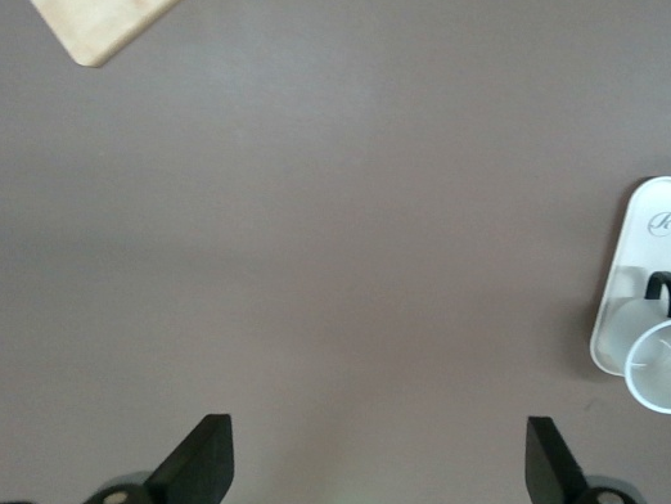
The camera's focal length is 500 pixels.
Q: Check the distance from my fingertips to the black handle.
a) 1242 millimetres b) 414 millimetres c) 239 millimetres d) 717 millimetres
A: b
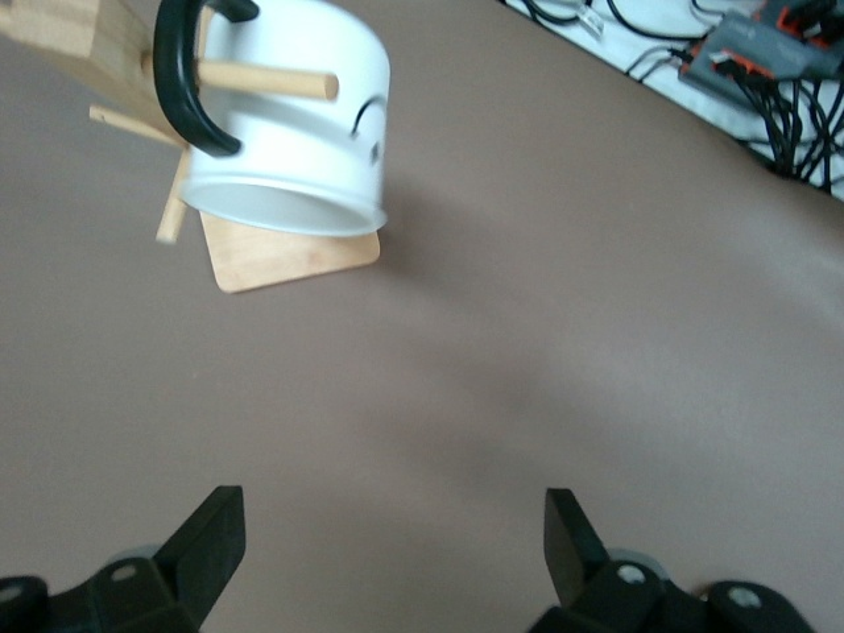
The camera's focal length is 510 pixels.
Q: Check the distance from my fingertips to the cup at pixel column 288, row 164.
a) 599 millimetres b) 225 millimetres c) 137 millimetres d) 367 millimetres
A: c
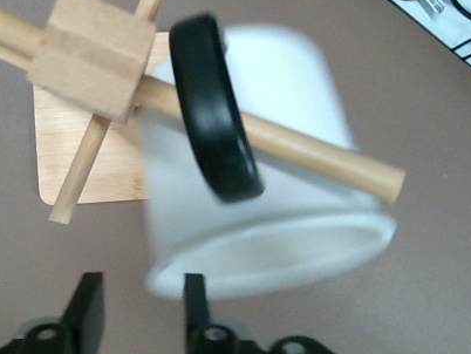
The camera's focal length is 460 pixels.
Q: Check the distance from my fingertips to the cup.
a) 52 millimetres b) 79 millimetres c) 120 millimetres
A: a
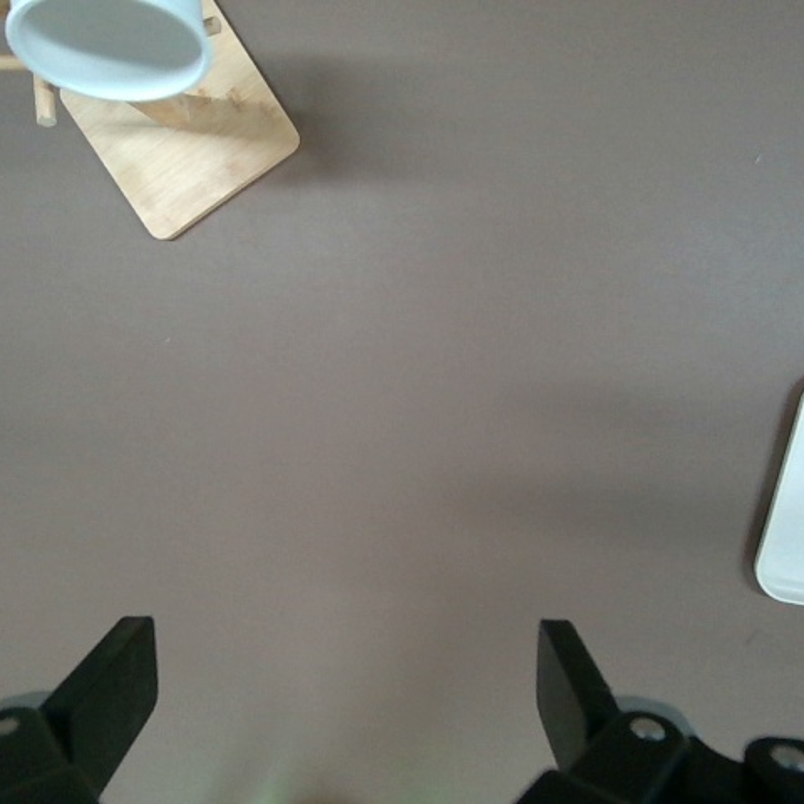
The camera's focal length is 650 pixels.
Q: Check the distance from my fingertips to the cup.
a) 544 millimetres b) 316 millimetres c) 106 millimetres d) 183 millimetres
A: b
